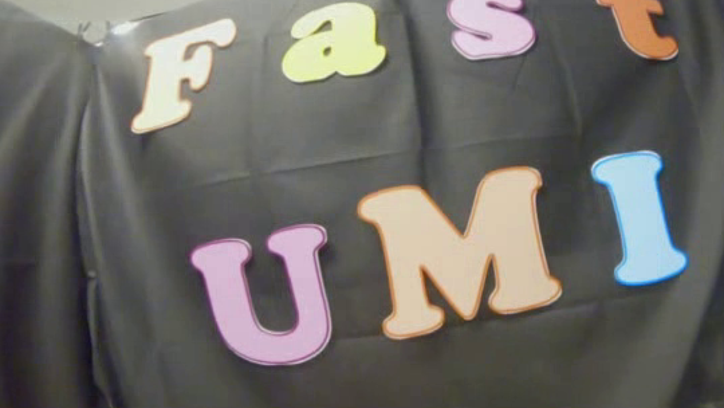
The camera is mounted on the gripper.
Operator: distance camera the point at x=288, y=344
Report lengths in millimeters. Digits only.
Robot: 862
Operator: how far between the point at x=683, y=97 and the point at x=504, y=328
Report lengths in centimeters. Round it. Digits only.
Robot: 76
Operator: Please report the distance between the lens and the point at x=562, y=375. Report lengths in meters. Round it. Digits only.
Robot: 0.75
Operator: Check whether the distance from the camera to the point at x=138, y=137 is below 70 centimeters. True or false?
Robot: False
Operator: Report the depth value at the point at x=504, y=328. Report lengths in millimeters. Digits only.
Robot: 794
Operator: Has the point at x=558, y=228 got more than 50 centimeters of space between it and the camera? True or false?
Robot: True
